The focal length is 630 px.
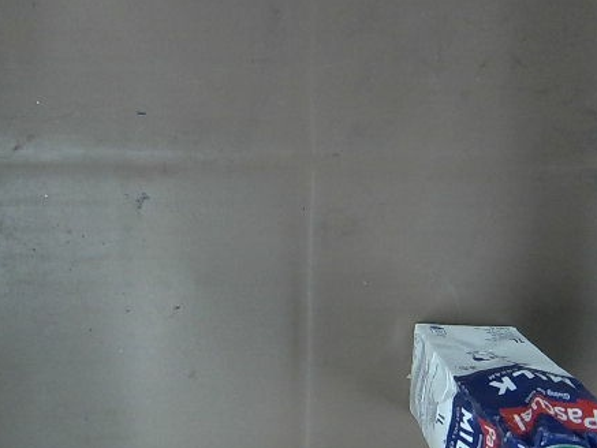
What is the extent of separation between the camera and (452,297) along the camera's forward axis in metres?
0.47

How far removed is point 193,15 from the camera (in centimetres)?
43.9

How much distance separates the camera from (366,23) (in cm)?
44.3

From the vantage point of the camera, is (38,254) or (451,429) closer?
(451,429)

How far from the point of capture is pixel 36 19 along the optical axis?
437 mm

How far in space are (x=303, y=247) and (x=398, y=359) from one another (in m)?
0.11

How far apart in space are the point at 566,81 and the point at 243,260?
26.1 cm

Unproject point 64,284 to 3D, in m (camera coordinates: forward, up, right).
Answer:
(0.459, -0.045, -0.171)

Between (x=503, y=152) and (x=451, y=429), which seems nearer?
(x=451, y=429)

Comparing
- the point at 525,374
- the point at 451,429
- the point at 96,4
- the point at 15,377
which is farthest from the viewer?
the point at 15,377

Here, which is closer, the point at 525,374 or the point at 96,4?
the point at 525,374

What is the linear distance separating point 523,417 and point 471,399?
0.03m

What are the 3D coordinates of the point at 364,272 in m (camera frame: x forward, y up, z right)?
(0.464, -0.036, 0.048)

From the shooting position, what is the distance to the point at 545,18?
446mm

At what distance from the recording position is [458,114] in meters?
0.45

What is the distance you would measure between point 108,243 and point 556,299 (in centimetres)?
33.2

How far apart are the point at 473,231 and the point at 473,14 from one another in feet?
0.50

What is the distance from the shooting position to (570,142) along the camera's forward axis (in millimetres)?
456

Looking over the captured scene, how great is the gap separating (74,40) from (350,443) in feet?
1.17

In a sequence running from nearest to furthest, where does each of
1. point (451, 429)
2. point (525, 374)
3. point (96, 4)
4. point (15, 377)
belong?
point (525, 374), point (451, 429), point (96, 4), point (15, 377)

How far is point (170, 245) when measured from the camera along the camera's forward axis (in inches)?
18.01

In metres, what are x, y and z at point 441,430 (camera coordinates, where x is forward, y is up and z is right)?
(0.376, -0.124, 0.086)

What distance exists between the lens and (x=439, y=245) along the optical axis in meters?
0.46
